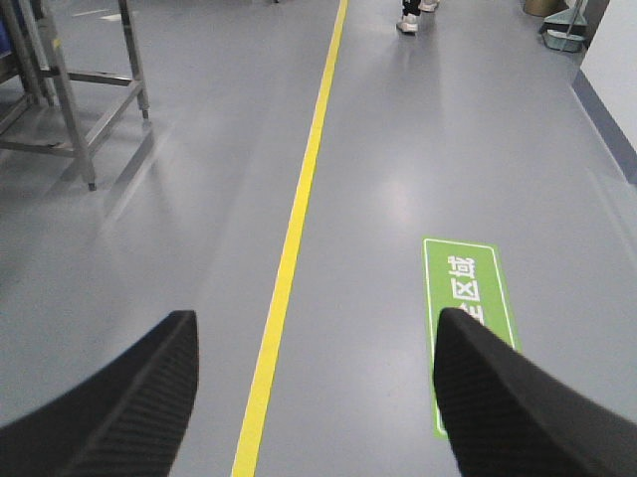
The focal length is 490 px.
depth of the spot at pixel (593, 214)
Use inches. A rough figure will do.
80 inches.
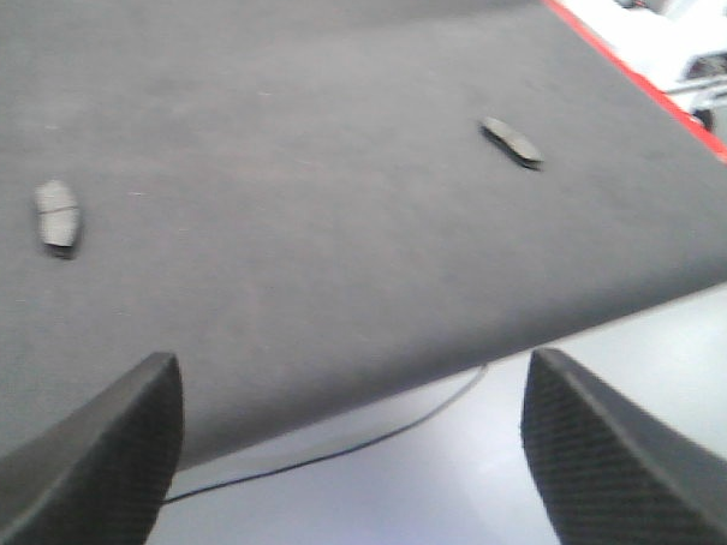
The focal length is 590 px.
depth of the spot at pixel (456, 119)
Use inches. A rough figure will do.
33 inches.
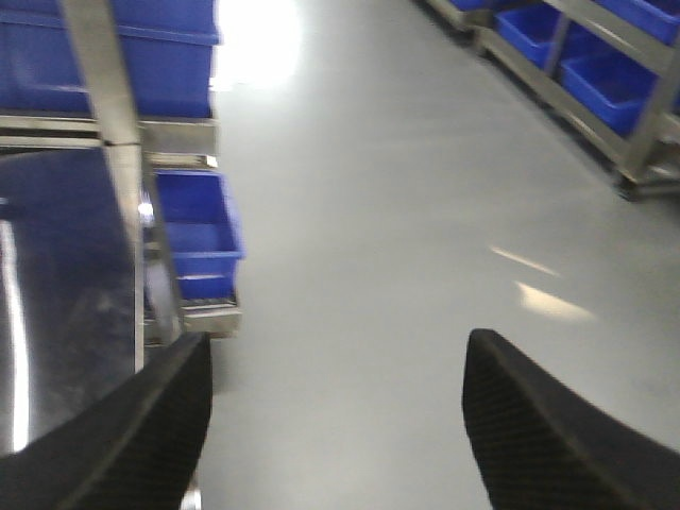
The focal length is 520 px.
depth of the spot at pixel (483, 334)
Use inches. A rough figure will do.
5 inches.
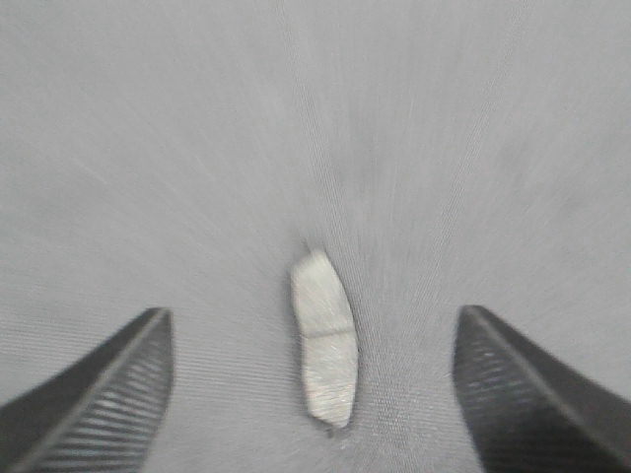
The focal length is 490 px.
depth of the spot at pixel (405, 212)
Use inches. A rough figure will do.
13 inches.
